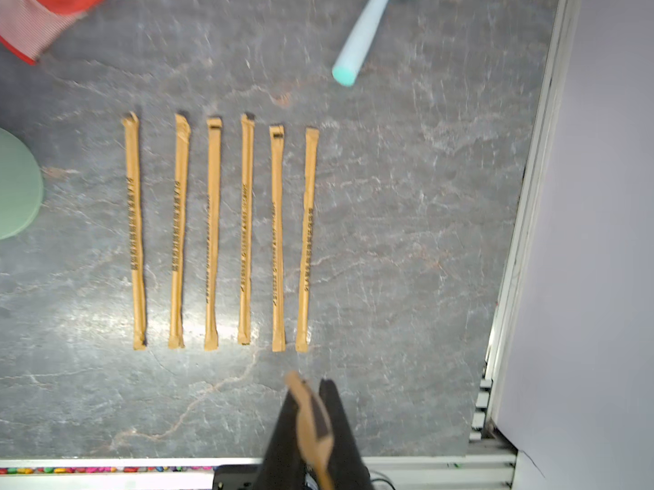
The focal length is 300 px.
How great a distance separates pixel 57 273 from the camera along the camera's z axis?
29.8 cm

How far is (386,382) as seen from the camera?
1.318ft

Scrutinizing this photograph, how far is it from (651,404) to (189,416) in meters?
0.484

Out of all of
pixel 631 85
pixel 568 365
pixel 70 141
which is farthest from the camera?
pixel 568 365

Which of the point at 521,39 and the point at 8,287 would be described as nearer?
the point at 8,287

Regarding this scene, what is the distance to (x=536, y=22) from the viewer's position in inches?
14.32

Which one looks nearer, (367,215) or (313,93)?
(313,93)

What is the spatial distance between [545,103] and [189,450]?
1.902 feet

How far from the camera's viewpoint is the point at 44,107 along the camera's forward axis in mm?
270

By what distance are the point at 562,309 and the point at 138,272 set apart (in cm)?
51.4

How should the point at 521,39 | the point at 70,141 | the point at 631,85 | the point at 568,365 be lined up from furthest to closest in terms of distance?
the point at 568,365
the point at 521,39
the point at 631,85
the point at 70,141

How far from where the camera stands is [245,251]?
33.3 centimetres

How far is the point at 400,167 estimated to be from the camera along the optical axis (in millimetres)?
358

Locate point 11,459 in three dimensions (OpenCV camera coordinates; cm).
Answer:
(-34.2, 21.6, 32.0)

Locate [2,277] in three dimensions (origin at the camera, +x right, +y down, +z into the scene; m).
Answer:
(-0.327, 0.031, 0.288)

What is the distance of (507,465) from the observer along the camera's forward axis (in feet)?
1.549

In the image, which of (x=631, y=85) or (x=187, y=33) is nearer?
(x=187, y=33)

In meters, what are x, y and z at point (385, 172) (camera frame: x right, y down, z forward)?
(0.067, -0.079, 0.355)

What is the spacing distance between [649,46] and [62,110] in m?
0.587

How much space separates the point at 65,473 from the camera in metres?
0.339

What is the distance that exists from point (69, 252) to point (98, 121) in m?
0.128

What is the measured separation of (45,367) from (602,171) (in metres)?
0.643

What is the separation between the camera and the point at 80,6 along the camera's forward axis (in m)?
0.253
